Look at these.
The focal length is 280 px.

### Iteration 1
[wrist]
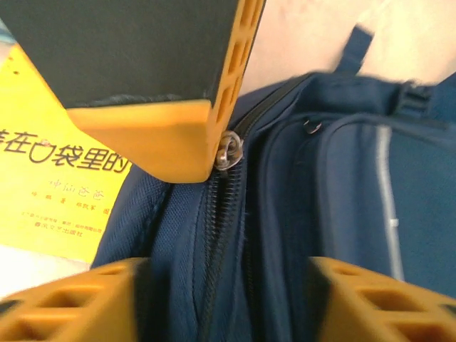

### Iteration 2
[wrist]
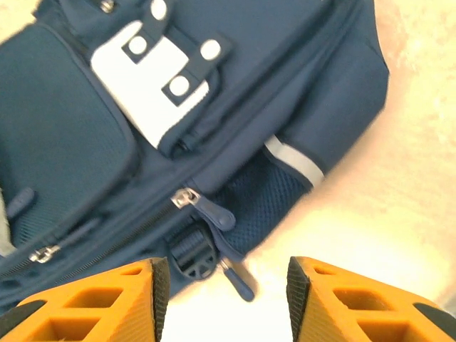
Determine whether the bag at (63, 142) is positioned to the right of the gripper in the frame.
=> nope
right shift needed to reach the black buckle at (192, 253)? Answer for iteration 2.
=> nope
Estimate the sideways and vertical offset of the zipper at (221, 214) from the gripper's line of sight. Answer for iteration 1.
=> left 0.2cm, up 1.9cm
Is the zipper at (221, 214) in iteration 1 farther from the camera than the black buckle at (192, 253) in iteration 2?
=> nope
